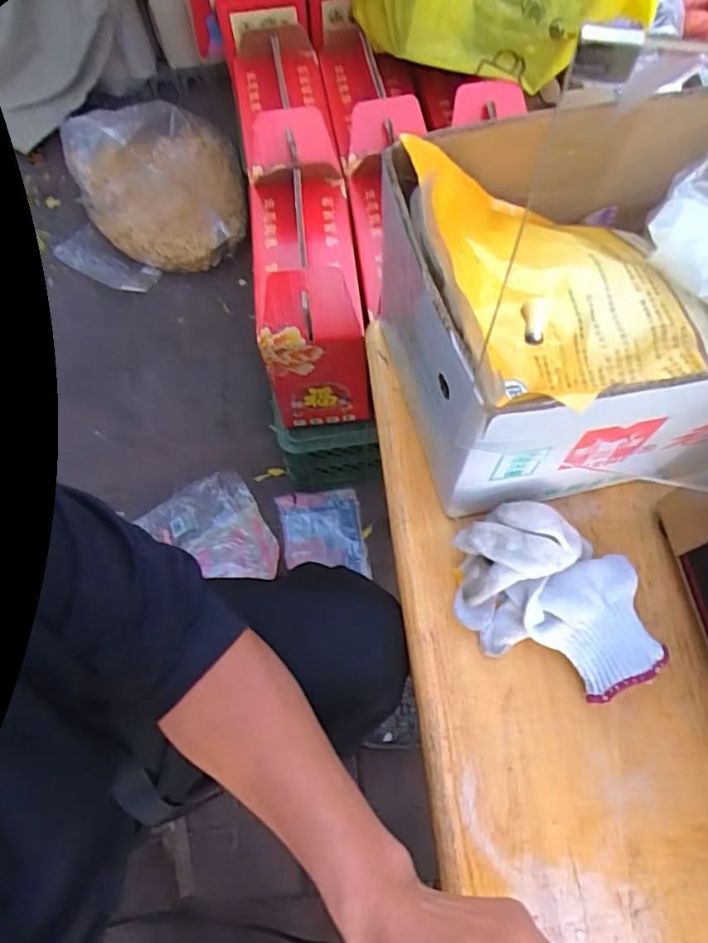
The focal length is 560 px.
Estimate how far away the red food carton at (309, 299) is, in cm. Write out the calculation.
Endpoints: (289, 170), (317, 425)
Real span ≈ 38.7 cm
Span in the image = √((317 − 289)² + (425 − 170)²) = 257 px
Distance = focal length × real span / span in the image = 560 × 38.7 / 257 = 84.3 cm
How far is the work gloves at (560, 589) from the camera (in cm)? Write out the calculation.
Endpoints: (455, 537), (656, 673)
Real span ≈ 18.9 cm
Span in the image = √((656 − 455)² + (673 − 537)²) = 243 px
Distance = focal length × real span / span in the image = 560 × 18.9 / 243 = 43.6 cm
